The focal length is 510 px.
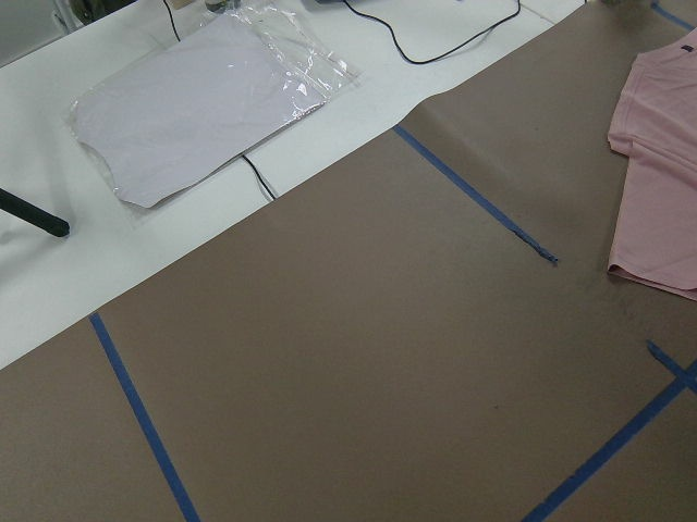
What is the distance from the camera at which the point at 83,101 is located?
849mm

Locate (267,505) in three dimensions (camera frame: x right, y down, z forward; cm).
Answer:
(-6.7, 19.9, 41.8)

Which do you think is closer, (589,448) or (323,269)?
(589,448)

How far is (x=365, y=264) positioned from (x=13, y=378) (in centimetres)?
36.8

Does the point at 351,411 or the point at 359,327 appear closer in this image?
the point at 351,411

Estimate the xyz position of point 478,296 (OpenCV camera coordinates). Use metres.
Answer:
(0.126, 0.032, 0.494)

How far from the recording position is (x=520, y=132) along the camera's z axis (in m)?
0.593

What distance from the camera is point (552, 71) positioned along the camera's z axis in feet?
2.095

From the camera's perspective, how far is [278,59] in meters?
0.857

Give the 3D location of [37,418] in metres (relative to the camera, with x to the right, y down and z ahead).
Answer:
(-0.294, 0.146, 0.476)

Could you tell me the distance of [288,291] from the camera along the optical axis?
518 millimetres

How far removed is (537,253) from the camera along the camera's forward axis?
510 mm

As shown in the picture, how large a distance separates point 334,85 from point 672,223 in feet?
1.730

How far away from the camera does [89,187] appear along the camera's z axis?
758 mm

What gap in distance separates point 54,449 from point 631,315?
0.542 m

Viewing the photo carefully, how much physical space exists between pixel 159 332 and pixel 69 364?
0.303 ft

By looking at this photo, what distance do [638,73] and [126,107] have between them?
74.9 centimetres

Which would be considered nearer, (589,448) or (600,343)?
(589,448)

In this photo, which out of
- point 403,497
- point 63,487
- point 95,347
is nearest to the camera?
point 403,497

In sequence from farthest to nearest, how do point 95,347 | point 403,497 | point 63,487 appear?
1. point 95,347
2. point 63,487
3. point 403,497

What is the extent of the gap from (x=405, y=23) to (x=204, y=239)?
1.713 feet

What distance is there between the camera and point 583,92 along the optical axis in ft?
2.018

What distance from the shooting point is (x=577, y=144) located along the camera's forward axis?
1.890ft
